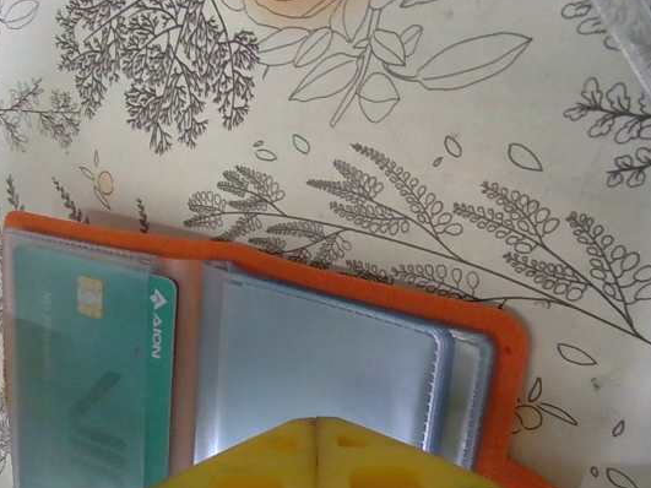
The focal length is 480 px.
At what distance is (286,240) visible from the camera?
116 millimetres

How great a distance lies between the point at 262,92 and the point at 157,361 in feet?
0.239

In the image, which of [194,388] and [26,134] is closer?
[194,388]

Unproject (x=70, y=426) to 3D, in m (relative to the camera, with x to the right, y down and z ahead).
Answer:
(-0.075, 0.054, 0.136)

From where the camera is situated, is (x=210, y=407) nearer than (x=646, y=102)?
No

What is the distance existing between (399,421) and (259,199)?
0.198 ft

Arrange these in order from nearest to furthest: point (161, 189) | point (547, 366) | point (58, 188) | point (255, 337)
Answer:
point (547, 366) < point (255, 337) < point (161, 189) < point (58, 188)

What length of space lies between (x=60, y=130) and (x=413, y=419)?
0.141 meters

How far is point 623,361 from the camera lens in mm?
84

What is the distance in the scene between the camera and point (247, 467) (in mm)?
70

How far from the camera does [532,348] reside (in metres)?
0.091

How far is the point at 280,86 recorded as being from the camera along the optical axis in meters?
0.112

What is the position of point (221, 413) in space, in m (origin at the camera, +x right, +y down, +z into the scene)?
(-0.026, 0.042, 0.117)

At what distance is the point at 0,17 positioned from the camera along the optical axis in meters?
0.164

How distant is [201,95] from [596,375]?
0.356 feet

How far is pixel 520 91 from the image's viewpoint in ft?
0.286

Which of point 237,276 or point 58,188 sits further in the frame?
point 58,188

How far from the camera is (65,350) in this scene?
0.132 metres

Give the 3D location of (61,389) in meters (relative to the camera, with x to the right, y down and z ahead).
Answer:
(-0.077, 0.042, 0.135)

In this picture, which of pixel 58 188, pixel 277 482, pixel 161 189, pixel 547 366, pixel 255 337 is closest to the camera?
pixel 277 482

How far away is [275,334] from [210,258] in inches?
1.08

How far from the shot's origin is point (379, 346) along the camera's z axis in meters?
0.097

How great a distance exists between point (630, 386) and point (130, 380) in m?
0.115
